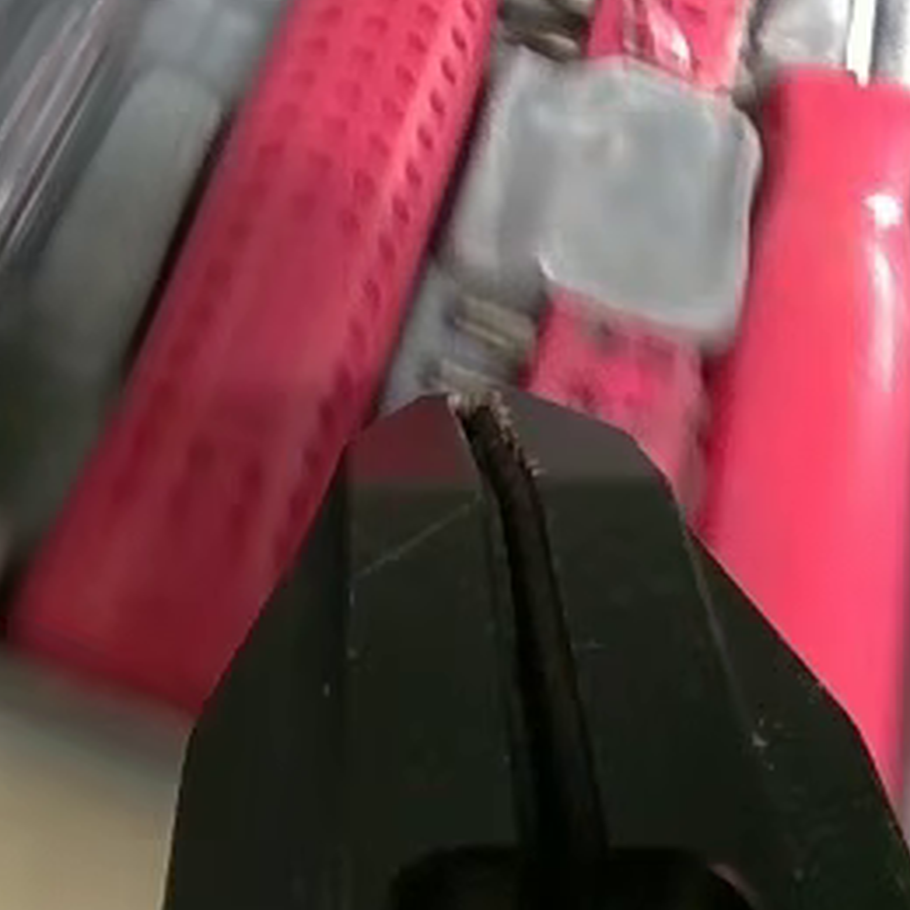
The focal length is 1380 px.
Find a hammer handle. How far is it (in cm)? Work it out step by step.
Location: (313, 271)
Opposite edges: (189, 229), (400, 324)
Span in pixels = √((400 - 189)² + (324 - 229)²) = 231 px
Real span ≈ 2.1 cm
Distance from the camera = focal length · real span / span in pixels = 1380 · 2.1 / 231 = 12.5 cm
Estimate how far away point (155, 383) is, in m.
0.119
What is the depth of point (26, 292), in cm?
12.4
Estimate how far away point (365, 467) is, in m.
0.080
